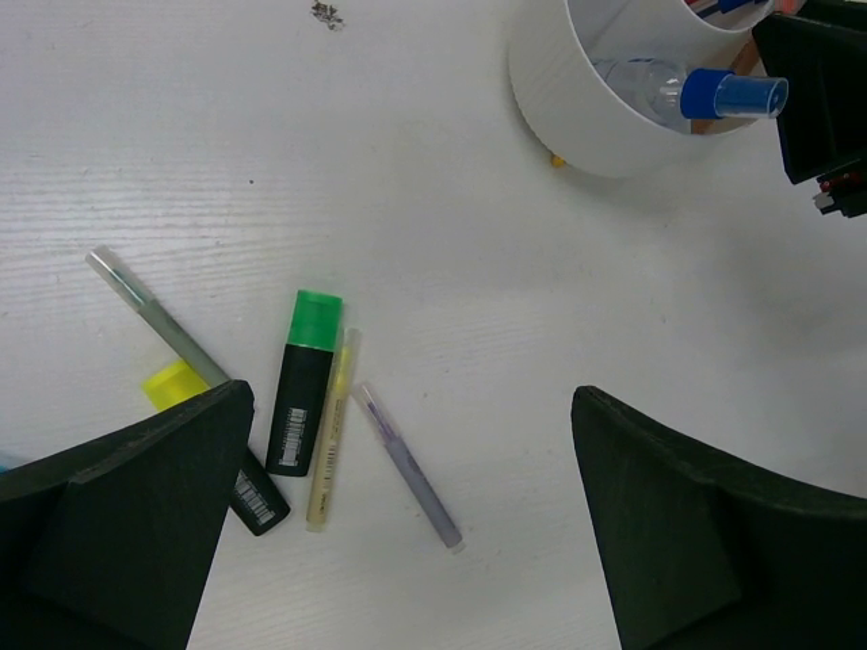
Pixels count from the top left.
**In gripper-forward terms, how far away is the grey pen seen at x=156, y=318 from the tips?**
Approx. 0.104 m.

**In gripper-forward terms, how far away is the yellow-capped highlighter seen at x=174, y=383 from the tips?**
Approx. 0.074 m.

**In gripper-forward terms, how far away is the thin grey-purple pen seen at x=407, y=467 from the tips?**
Approx. 0.057 m.

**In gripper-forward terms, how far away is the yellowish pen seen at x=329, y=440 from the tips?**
Approx. 0.062 m.

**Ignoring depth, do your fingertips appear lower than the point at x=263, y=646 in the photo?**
No.

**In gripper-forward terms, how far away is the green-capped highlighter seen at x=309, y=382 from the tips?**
Approx. 0.085 m.

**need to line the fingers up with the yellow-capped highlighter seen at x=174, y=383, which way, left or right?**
I'm going with left.

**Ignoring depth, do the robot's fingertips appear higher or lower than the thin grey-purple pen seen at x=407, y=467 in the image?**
The robot's fingertips are higher in the image.

